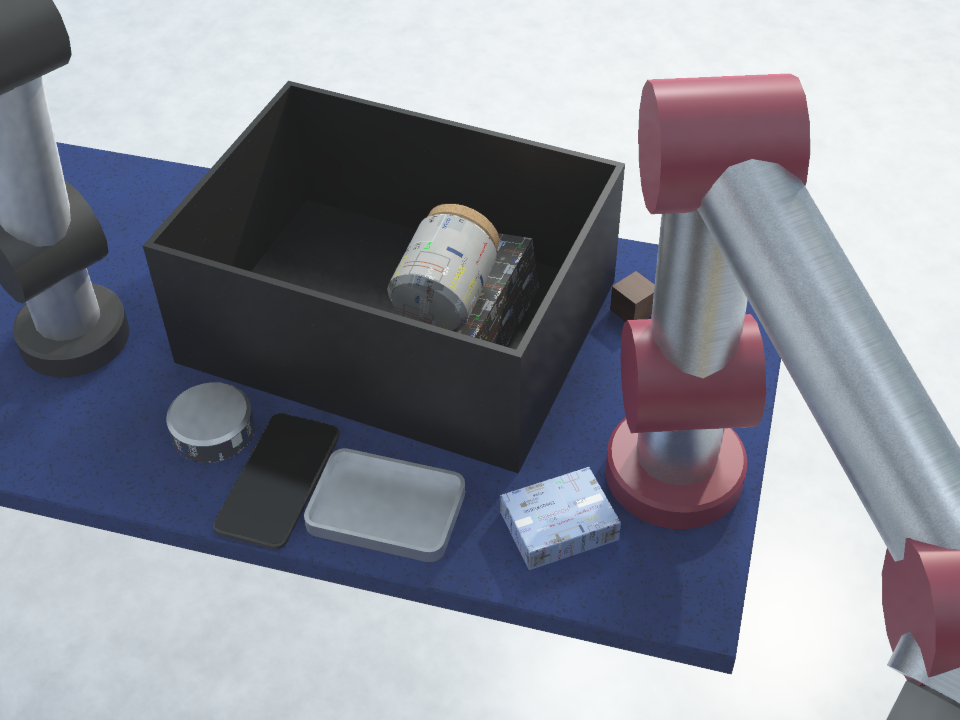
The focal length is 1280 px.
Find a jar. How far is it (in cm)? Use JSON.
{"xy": [445, 267], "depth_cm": 124.4}
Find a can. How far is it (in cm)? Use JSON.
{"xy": [210, 422], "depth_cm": 128.0}
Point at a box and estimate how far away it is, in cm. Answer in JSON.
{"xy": [559, 518], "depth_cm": 120.3}
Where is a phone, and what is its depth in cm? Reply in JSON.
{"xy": [277, 481], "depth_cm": 126.2}
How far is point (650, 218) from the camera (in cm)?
260.2
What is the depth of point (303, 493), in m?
1.252
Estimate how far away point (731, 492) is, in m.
1.217
